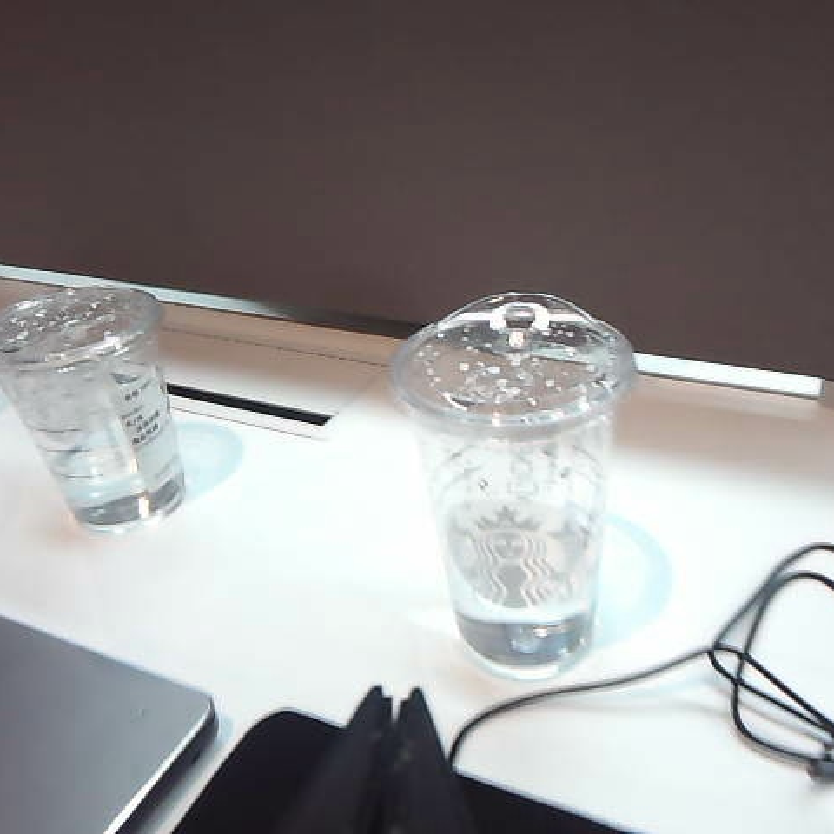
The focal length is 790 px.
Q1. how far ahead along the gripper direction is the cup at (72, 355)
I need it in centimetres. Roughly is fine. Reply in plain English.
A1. Along where the gripper points, the separation between its tips and the cup at (72, 355) is 29 centimetres.

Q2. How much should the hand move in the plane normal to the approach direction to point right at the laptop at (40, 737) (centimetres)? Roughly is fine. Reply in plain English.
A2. The alignment correction needed for the laptop at (40, 737) in the gripper frame is 17 centimetres to the left and 20 centimetres down.

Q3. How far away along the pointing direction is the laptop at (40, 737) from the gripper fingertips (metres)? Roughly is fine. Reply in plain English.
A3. Measured along the approach axis, the fingertips are short of the laptop at (40, 737) by 0.14 metres.

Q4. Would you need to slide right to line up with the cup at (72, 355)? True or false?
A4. False

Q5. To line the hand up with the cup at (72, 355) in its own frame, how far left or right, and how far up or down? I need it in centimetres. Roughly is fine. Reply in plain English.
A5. The in-plane displacement from the gripper axis to the cup at (72, 355) amounts to 20 centimetres to the left and 10 centimetres down.

